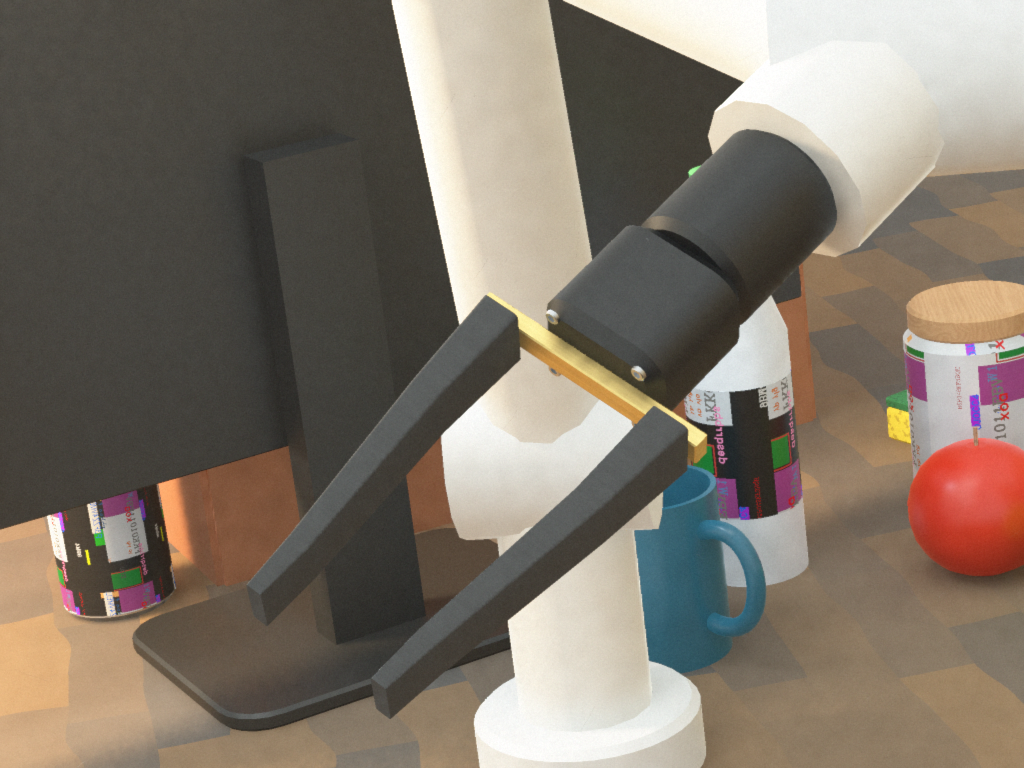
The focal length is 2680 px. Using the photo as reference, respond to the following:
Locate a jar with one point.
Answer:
(964,365)

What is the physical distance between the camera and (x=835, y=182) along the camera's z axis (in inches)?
33.79

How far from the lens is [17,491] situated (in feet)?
4.499

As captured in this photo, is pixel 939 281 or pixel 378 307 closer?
pixel 378 307

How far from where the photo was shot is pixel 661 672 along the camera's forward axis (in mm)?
1311

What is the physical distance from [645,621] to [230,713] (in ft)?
0.721

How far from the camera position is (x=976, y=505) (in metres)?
1.422

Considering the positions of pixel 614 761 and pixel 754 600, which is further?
pixel 754 600

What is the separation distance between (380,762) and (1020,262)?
85.2cm

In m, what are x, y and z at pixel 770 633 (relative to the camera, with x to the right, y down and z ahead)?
(0.137, 0.132, 1.424)

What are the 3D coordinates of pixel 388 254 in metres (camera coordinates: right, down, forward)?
(-0.067, -0.070, 1.445)

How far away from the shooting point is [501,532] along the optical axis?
1.235m

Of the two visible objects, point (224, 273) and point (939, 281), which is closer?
point (224, 273)

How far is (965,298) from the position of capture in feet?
5.014

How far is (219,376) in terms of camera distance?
141.2 cm

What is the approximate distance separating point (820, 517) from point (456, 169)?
1.699 ft

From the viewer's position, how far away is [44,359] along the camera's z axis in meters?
1.362

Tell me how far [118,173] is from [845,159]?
596mm
